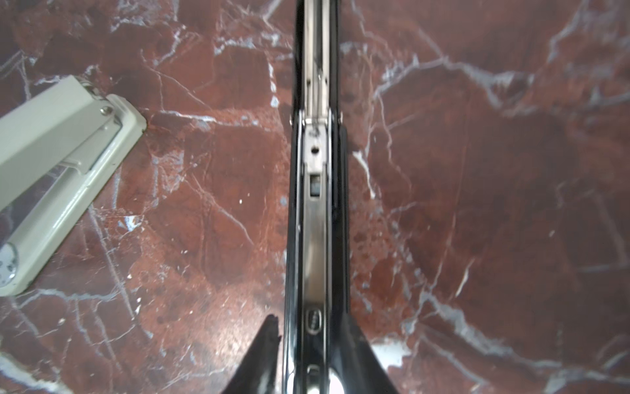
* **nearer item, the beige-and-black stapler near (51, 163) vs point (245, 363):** Point (245, 363).
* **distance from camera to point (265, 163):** 13.7 cm.
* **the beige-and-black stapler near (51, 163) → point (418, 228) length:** 20.7 cm.
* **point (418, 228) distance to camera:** 12.0 cm.
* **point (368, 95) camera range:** 13.1 cm.
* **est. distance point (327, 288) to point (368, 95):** 10.4 cm.
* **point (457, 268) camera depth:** 11.6 cm.
